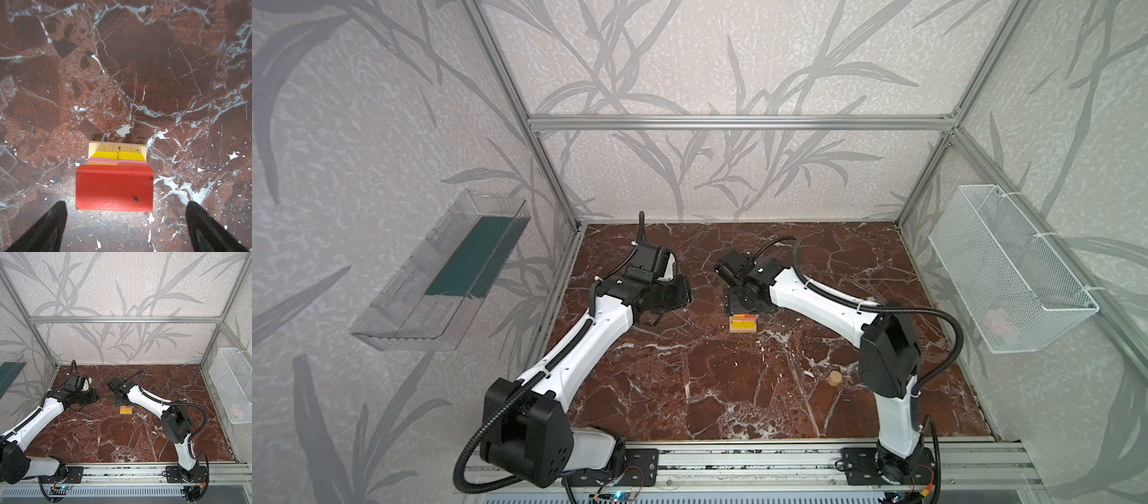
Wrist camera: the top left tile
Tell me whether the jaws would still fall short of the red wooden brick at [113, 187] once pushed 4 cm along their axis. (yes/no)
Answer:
No.
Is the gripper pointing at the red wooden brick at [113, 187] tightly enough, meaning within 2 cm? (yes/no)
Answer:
Yes.
